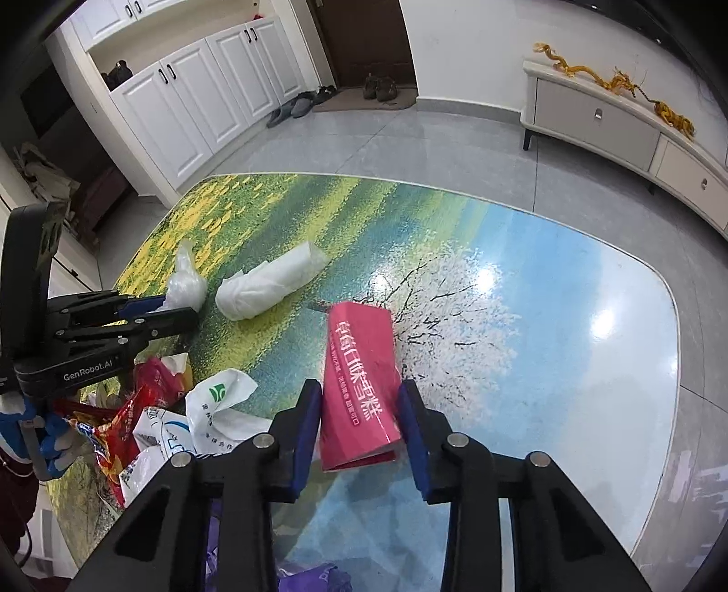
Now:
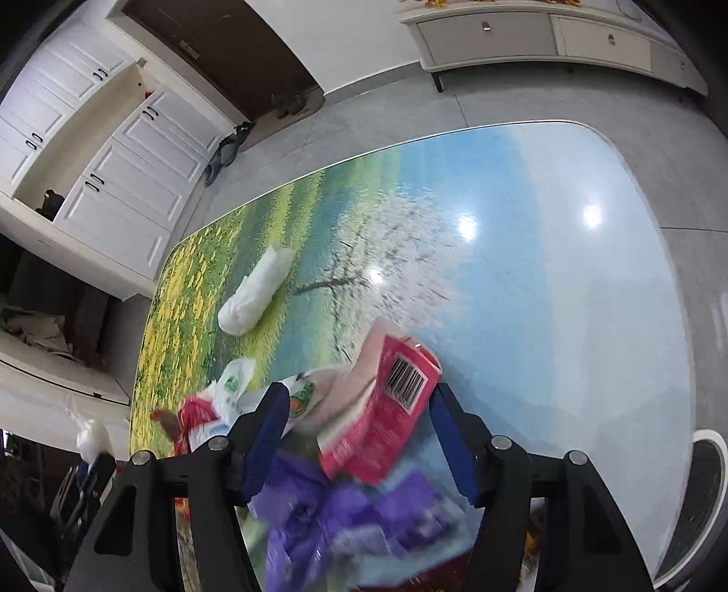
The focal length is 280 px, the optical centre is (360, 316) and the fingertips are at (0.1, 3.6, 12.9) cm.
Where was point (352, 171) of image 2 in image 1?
[426, 203]
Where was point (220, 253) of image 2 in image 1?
[250, 212]
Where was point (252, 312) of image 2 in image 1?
[256, 305]
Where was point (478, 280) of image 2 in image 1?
[505, 398]
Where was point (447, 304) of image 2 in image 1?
[464, 408]
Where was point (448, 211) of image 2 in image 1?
[506, 305]
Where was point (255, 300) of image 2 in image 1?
[265, 295]
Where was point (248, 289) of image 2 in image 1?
[262, 278]
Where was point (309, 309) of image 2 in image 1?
[317, 334]
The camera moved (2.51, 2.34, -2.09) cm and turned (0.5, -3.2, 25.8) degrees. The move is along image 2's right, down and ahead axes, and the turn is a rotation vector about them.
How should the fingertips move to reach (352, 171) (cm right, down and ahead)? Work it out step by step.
Match in image 1: (426, 203)
Lens distortion: noticeable, but triangulation still works here
Corrected for the turn = (426, 203) rotated by (-0.5, 3.2, -25.8) degrees = (386, 184)
Disparity in x = 386 - 352 = 34 px
Pixels from centre = 386 - 360 = 26 px
Depth = (focal length × move right - pixels from centre × move ahead) / disparity = (280 × 2.51 - 26 × (-2.09)) / 34 = (702.8 - (-54.34)) / 34 = 757.14 / 34 = 22.3 cm
Right of the camera ≈ -0.7 cm
Down from the camera ≈ -12.8 cm
From the fingertips = (right, down, depth) - fingertips = (-0.7, -12.8, 22.3) - (0.1, 3.6, 12.9) = (-0.8, -16.4, 9.4) cm
Is that point where the fingertips would close? no
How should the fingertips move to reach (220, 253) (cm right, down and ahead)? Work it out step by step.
Match in image 1: (250, 212)
Lens distortion: too large to triangulate
Depth ≈ 27.4 cm
Right of the camera ≈ -15.3 cm
Down from the camera ≈ -6.9 cm
From the fingertips = (right, down, depth) - fingertips = (-15.3, -6.9, 27.4) - (0.1, 3.6, 12.9) = (-15.4, -10.5, 14.5) cm
Is that point where the fingertips would close? no
